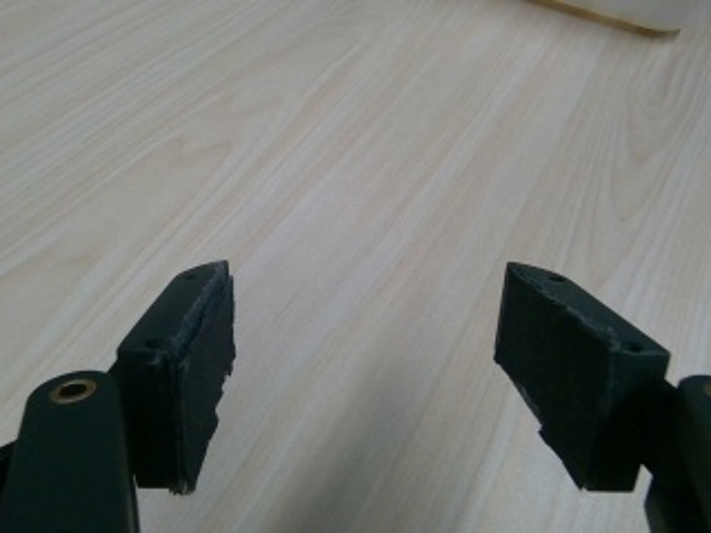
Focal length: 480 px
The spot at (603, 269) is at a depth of 19.7 cm.
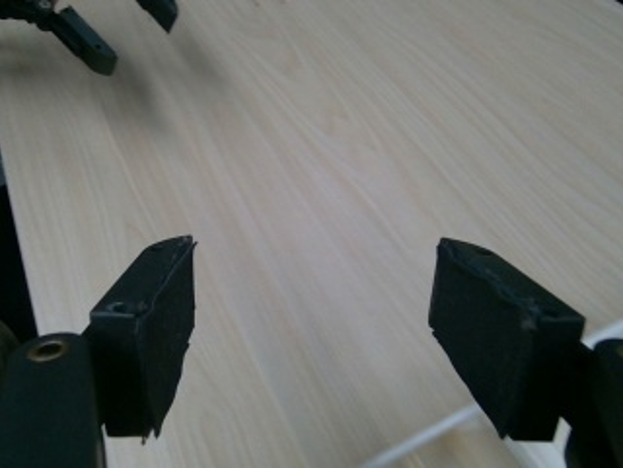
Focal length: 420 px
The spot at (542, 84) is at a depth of 38.2 cm.
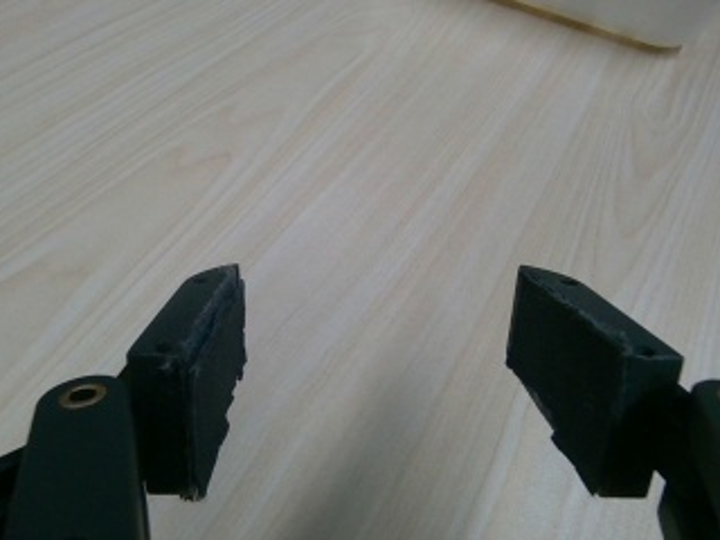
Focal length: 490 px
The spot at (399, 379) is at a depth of 16.5 cm.
